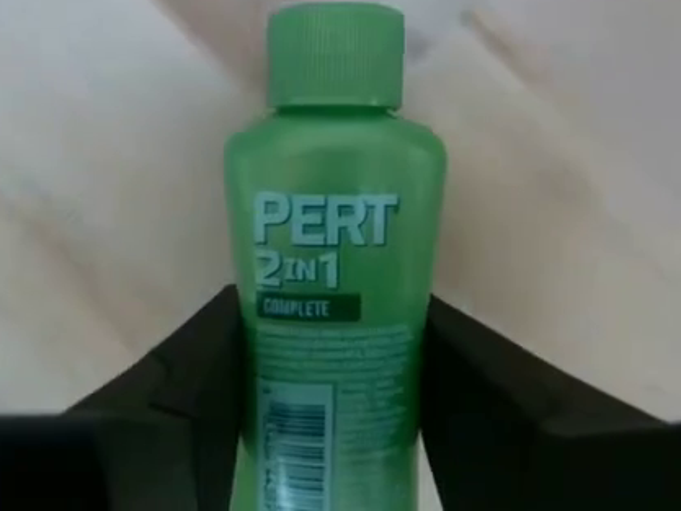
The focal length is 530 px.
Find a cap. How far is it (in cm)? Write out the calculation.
Location: (335, 39)
Endpoints: (268, 55), (402, 55)
Size in pixels = 402 - 268 = 134 px
Actual size ≈ 2.1 cm
Depth = focal length * actual size / size in pixels = 530 * 2.1 / 134 = 8.3 cm
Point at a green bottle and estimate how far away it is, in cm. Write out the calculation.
Location: (335, 167)
Endpoints: (234, 257), (433, 257)
Size in pixels = 433 - 234 = 199 px
Actual size ≈ 3.2 cm
Depth = focal length * actual size / size in pixels = 530 * 3.2 / 199 = 8.5 cm
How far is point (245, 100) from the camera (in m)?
0.103
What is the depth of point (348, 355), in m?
0.082
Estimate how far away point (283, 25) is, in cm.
8.1
